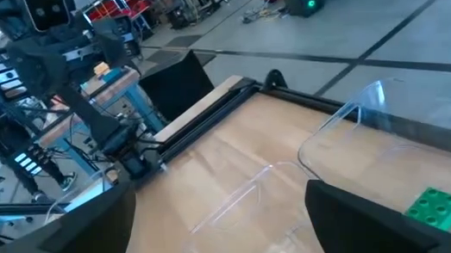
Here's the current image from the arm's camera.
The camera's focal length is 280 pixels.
**The green block is the target. How far do I shift sideways and vertically to align? Measure in mm.**
233 to the right; 105 down

